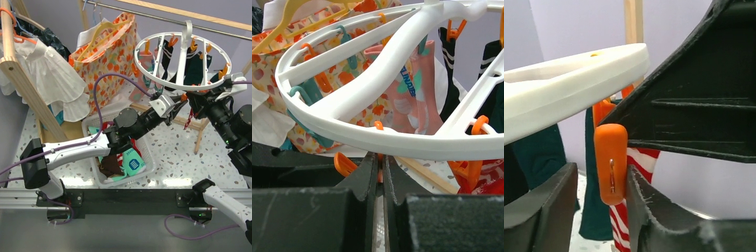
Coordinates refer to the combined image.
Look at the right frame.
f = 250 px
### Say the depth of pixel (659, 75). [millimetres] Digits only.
122

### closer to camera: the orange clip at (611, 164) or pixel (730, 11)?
pixel (730, 11)

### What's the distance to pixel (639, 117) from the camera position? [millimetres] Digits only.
131

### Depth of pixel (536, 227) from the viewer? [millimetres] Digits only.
69

